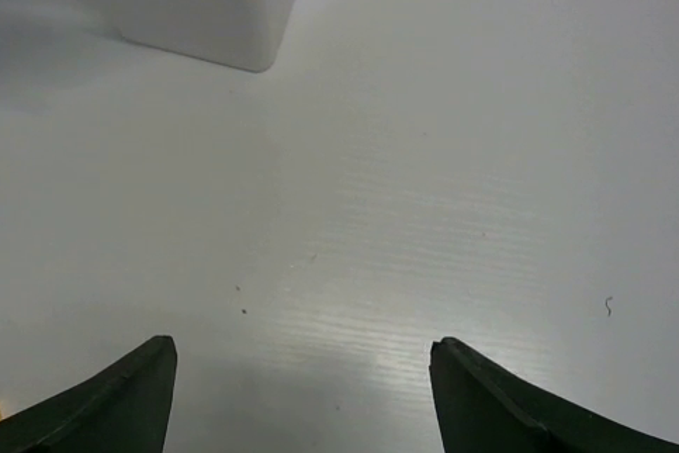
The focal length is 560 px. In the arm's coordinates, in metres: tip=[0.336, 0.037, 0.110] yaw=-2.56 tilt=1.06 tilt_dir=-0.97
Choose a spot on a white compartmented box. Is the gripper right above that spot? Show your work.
White compartmented box: pixel (225, 23)
Where the gripper would land: (316, 365)
Offset right in the picture ≈ -0.040 m
Offset up in the picture ≈ 0.159 m
Picture right, in the arm's axes = (cos(yaw), sin(yaw)) = (cos(-2.56), sin(-2.56)) = (-0.836, -0.549)
Picture up, in the arm's axes = (-sin(yaw), cos(yaw)) = (0.549, -0.836)
Move = offset right * picture right + offset up * picture up = -0.040 * (-0.836, -0.549) + 0.159 * (0.549, -0.836) = (0.121, -0.111) m
Target = tip + move = (0.336, 0.037) + (0.121, -0.111) = (0.457, -0.074) m
Distance to move = sqrt(0.121^2 + (-0.111)^2) = 0.164 m
Lined up (within 0.02 m)? 0.164 >= 0.02, so no
